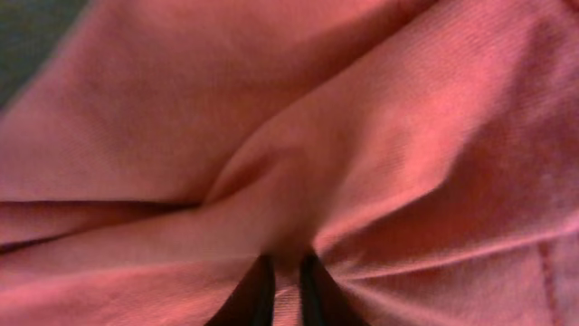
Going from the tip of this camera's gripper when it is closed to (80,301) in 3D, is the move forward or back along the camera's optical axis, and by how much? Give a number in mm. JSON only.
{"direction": "forward", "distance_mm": 19}

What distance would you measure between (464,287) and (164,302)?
10.6 centimetres

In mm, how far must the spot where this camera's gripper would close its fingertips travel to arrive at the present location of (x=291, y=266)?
3

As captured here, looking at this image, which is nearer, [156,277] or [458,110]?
[458,110]

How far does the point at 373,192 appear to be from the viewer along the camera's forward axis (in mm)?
88

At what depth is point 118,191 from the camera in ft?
0.325

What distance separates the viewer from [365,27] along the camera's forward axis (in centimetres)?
7.9

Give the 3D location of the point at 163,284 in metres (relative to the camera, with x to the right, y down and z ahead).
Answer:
(-0.046, 0.046, 0.109)

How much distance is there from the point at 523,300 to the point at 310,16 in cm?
10.8

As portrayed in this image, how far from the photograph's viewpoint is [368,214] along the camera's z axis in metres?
0.091

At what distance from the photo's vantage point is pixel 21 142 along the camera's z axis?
0.097 metres

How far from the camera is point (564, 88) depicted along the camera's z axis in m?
0.075

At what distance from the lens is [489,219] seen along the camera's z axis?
3.41 inches

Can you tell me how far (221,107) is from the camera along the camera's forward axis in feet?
0.295

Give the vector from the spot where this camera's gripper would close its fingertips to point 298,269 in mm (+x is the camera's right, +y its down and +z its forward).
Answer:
(4, 1, 3)

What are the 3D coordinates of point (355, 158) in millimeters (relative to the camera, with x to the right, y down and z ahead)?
(20, -1, 86)

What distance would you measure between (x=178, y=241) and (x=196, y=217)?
1.0cm

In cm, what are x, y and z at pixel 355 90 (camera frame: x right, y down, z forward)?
(1.9, -2.0, 8.1)

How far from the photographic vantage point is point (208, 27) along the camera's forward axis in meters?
0.082

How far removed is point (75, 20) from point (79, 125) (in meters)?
0.031

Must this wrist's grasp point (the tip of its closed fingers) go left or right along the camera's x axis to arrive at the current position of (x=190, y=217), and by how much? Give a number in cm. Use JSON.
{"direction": "left", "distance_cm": 3.2}

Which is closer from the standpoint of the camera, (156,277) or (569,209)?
(569,209)

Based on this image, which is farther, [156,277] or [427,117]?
[156,277]

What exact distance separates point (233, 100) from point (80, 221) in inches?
2.88
